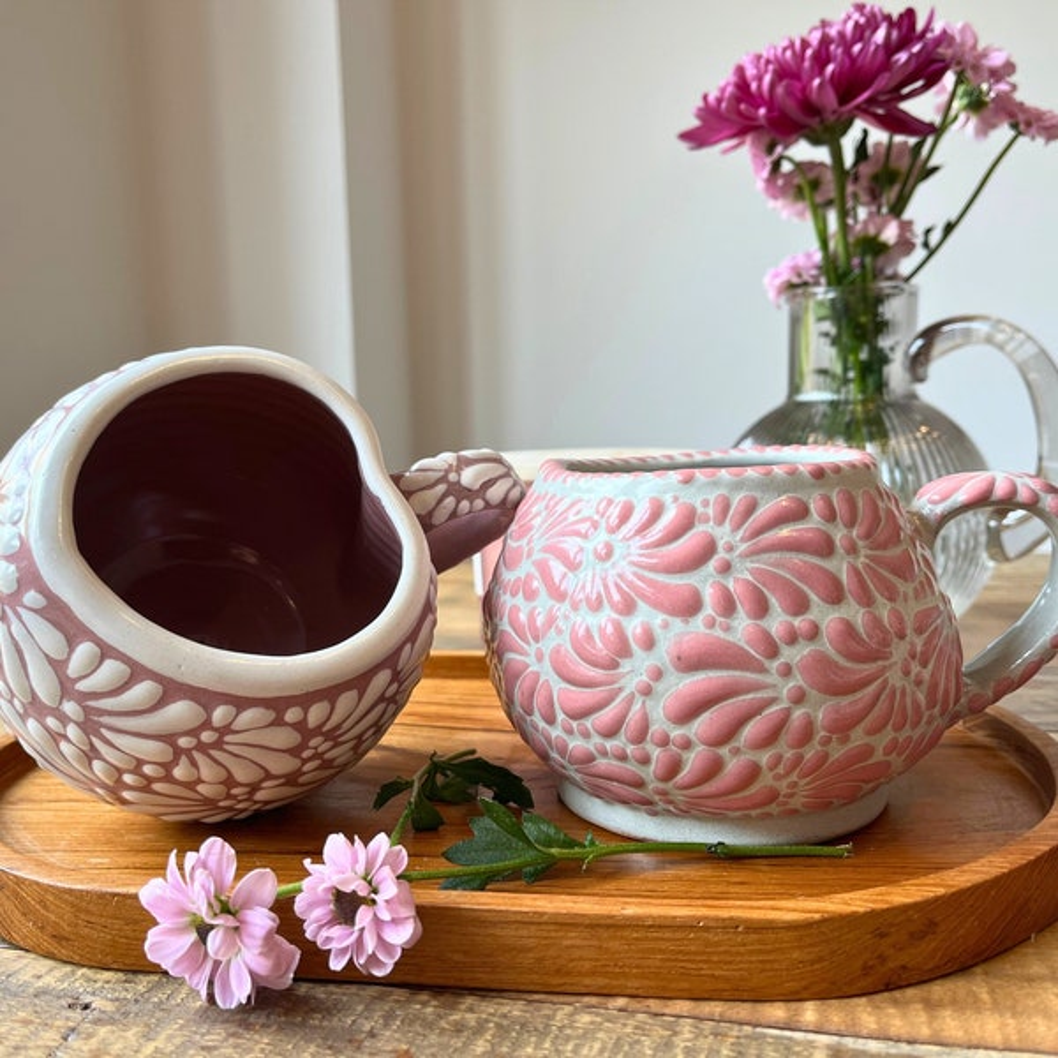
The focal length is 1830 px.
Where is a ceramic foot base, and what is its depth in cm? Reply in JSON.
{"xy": [722, 826], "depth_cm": 37.9}
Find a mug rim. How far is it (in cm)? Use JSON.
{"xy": [161, 639], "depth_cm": 35.7}
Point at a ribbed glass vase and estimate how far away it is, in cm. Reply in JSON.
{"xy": [877, 409], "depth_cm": 62.4}
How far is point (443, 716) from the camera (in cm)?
49.0
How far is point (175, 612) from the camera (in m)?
0.480
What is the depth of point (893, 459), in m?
0.617
